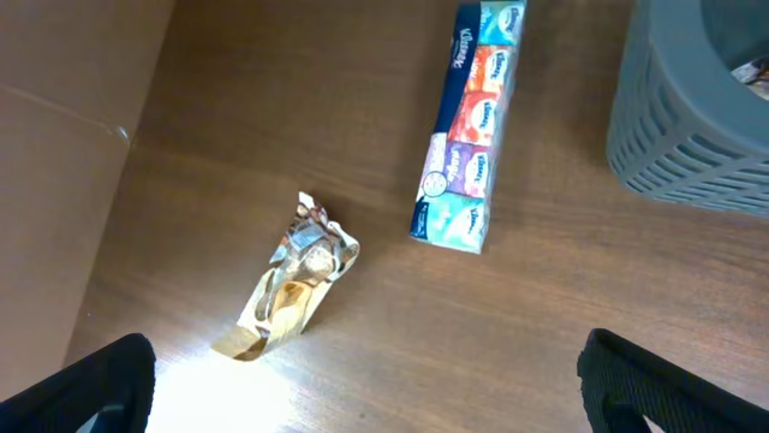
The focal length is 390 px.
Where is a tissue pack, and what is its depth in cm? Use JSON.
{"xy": [469, 126], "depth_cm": 39.9}
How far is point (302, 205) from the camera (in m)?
0.49
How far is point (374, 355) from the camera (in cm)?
45.2
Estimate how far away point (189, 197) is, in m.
0.56
